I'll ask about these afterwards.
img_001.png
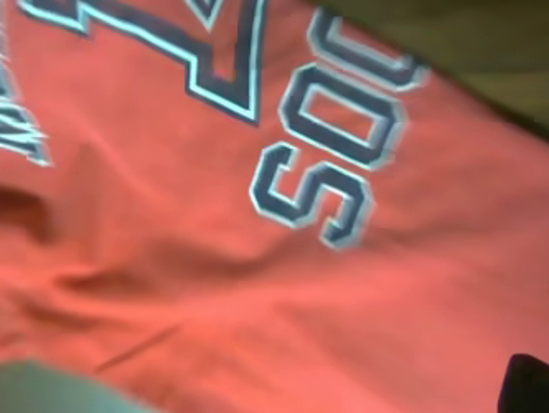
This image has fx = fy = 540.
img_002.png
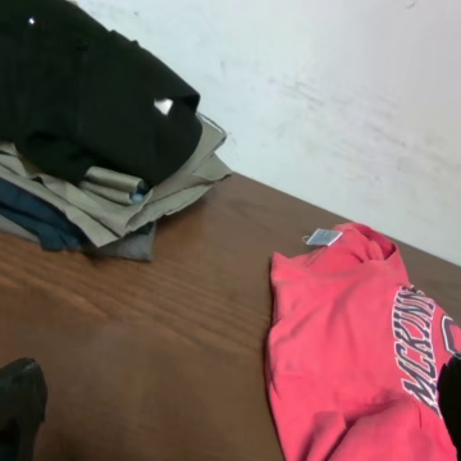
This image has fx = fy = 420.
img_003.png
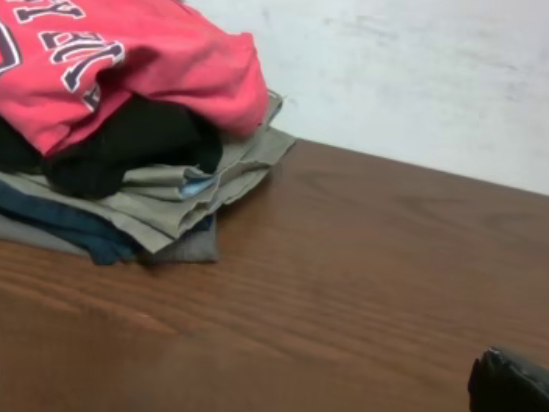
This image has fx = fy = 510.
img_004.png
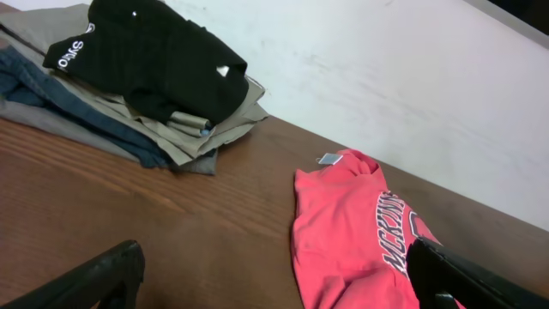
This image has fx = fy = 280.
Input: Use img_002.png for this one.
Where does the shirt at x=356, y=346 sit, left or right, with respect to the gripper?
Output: Right
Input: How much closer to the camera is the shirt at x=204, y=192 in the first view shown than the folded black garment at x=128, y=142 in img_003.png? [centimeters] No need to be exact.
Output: 11 cm
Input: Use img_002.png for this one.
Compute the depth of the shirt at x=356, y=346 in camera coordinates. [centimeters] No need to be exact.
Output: ~38 cm
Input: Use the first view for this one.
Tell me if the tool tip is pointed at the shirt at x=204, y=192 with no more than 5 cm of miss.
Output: Yes
